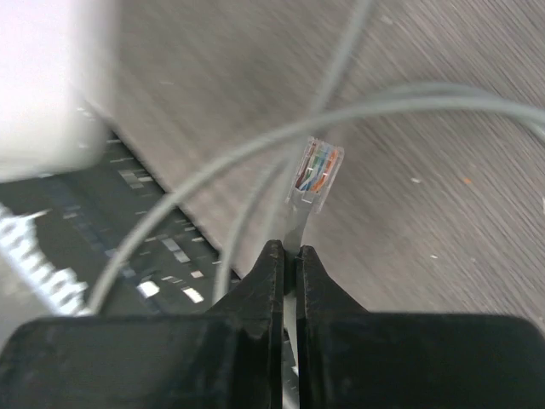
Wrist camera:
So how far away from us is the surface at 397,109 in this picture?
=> approximately 21.6cm
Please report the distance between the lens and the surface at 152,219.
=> approximately 25.9cm
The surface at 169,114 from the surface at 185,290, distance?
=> approximately 12.0cm
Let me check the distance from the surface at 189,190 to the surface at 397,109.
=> approximately 14.2cm
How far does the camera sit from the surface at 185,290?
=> approximately 26.2cm
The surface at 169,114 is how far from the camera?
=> approximately 24.6cm
